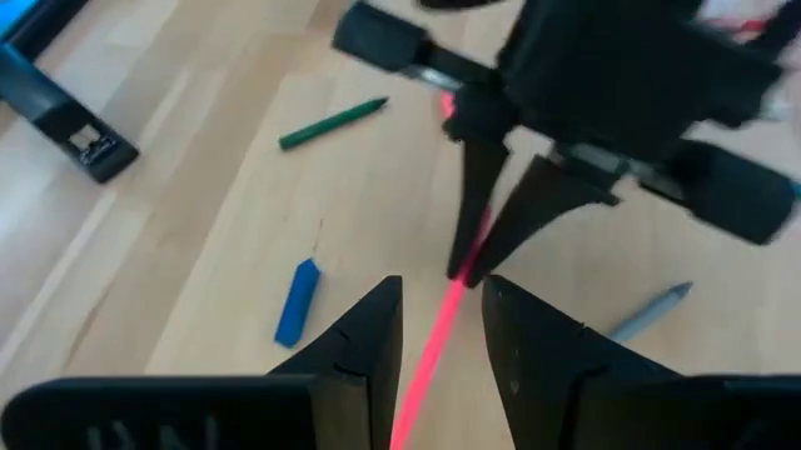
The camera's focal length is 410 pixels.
[INFO] claw alignment to the green pen: 45 mm left, 34 mm up
[INFO] hand lateral shift for the short blue block at pixel (307, 273): 67 mm left
[INFO] TCP advance needed to reach the short blue block at pixel (307, 273): 116 mm
